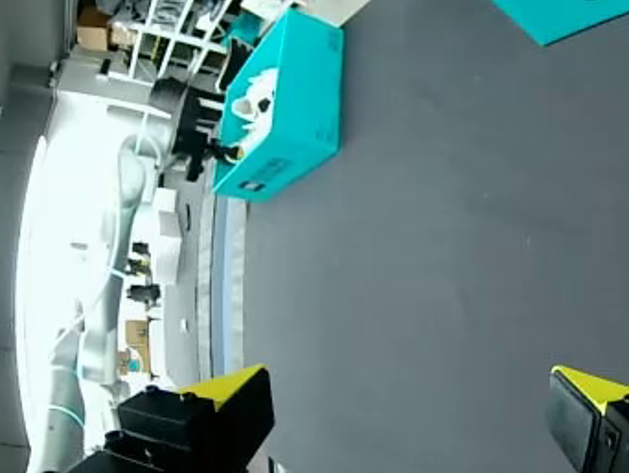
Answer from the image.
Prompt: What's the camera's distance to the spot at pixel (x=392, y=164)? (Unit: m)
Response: The camera is 0.553 metres from the spot at pixel (x=392, y=164).

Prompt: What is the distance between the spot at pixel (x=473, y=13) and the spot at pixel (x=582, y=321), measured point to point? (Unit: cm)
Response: I get 42.3 centimetres.

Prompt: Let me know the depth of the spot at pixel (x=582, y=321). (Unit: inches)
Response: Close to 11.2 inches.

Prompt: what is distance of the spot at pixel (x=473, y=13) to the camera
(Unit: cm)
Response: 43.7 centimetres from the camera.

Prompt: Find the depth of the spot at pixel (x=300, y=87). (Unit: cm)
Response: The spot at pixel (x=300, y=87) sits about 67.6 centimetres away.

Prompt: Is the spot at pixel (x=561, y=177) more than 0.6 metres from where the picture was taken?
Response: no

